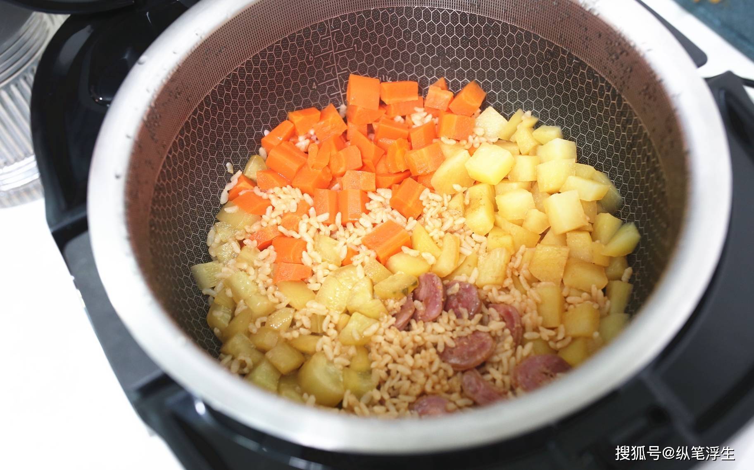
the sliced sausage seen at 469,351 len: 2.0 cm
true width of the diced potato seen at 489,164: 1.8 cm
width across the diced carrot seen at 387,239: 1.4 cm
